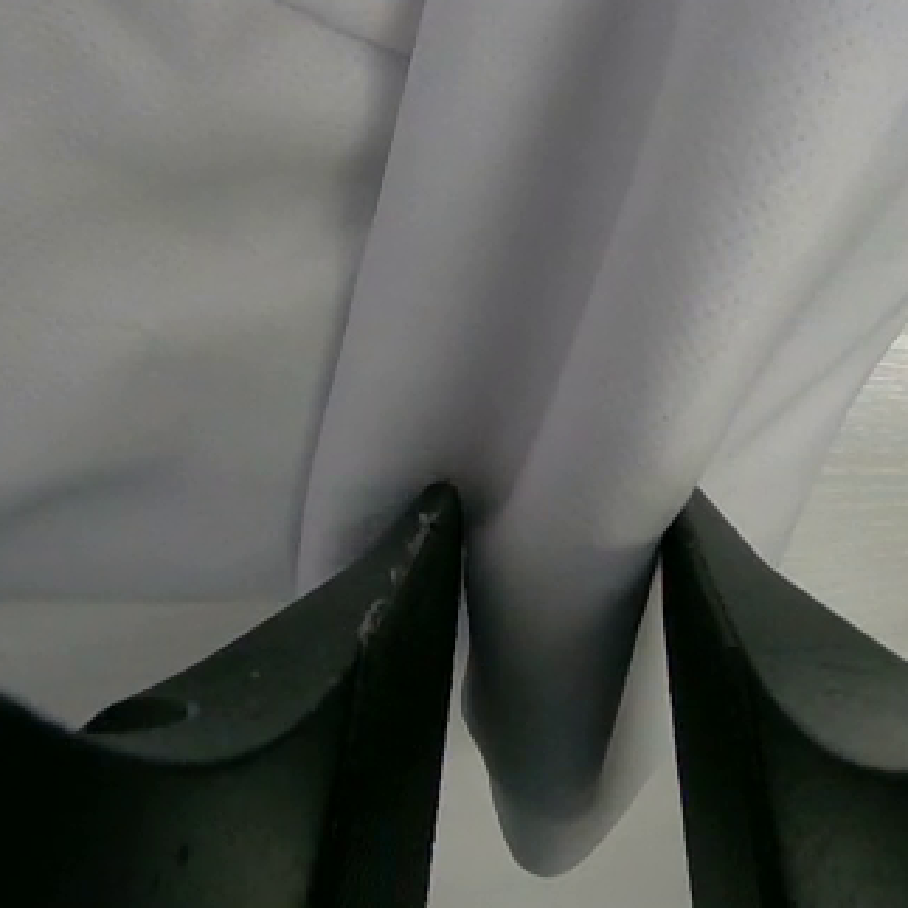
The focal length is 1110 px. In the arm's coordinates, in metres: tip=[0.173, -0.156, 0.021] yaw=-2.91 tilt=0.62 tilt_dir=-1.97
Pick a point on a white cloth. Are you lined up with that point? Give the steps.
White cloth: pixel (639, 130)
Going straight down, the gripper lands at: (551, 505)
Gap right in the image ≈ 0.006 m
Gap up in the image ≈ 0.051 m
Image right, in the arm's axes = (cos(yaw), sin(yaw)) = (cos(-2.91), sin(-2.91)) = (-0.973, -0.230)
Image up, in the arm's axes = (-sin(yaw), cos(yaw)) = (0.230, -0.973)
Move = gap right × image right + gap up × image up = 0.006 × (-0.973, -0.230) + 0.051 × (0.230, -0.973) = (0.006, -0.051) m
New position = tip + move = (0.173, -0.156) + (0.006, -0.051) = (0.179, -0.207) m
Distance to move = √(0.006² + (-0.051)²) = 0.051 m
Lined up (within 0.02 m)? 0.051 ≥ 0.02, so no
